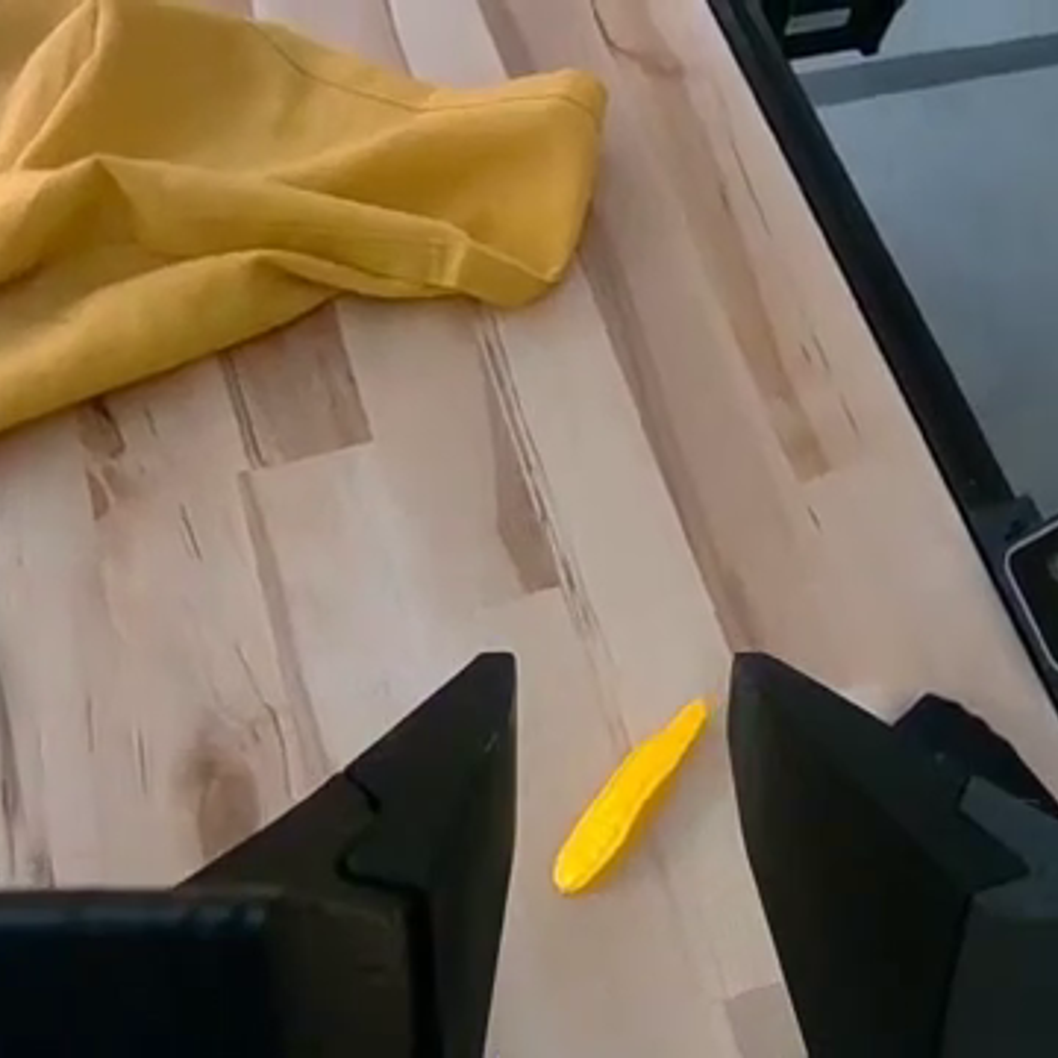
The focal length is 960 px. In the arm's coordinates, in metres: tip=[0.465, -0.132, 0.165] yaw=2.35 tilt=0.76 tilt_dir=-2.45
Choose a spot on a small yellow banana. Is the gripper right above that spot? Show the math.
Small yellow banana: at (601, 833)
Spot straight below the gripper: (538, 851)
Error right in the picture ≈ 0.016 m
Error up in the picture ≈ 0.004 m
Picture right, in the arm's axes = (cos(yaw), sin(yaw)) = (cos(2.35), sin(2.35)) = (-0.703, 0.711)
Picture up, in the arm's axes = (-sin(yaw), cos(yaw)) = (-0.711, -0.703)
Move = error right × picture right + error up × picture up = 0.016 × (-0.703, 0.711) + 0.004 × (-0.711, -0.703) = (-0.014, 0.009) m
New position = tip + move = (0.465, -0.132) + (-0.014, 0.009) = (0.451, -0.123) m
Distance to move = √((-0.014)² + 0.009²) = 0.017 m
Lined up (within 0.02 m)? 0.017 < 0.02, so yes
